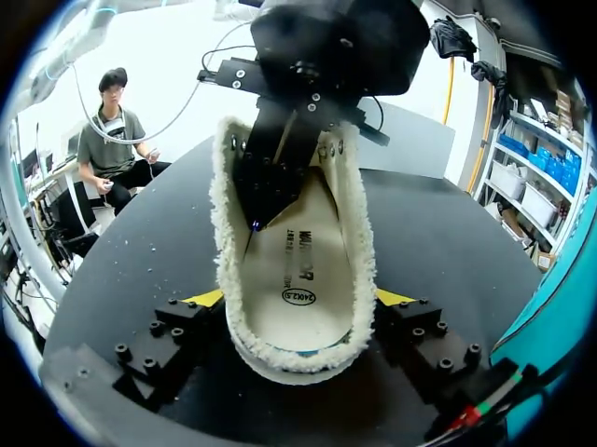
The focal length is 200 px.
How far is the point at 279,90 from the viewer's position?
0.094 metres

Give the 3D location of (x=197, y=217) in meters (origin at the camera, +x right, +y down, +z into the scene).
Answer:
(-0.109, -0.005, 0.188)

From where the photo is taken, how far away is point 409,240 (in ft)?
0.614

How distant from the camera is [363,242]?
91mm

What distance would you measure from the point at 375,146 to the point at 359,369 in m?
0.364

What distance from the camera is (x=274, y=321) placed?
81 millimetres

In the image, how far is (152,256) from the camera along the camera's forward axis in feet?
0.442

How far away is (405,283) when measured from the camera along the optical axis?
13.8cm

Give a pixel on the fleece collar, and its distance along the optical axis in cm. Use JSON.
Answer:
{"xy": [354, 234], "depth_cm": 9.5}

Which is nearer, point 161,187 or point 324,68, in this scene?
point 324,68

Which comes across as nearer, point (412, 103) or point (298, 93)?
point (298, 93)

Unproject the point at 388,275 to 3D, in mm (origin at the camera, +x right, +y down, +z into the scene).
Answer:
(73, 44, 146)

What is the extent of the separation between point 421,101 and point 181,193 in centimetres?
185.1

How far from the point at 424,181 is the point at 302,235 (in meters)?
0.365

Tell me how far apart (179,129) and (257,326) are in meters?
1.710

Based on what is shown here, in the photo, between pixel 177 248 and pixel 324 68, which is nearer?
pixel 324 68

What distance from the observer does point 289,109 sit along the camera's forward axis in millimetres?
104

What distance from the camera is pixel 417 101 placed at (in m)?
1.219
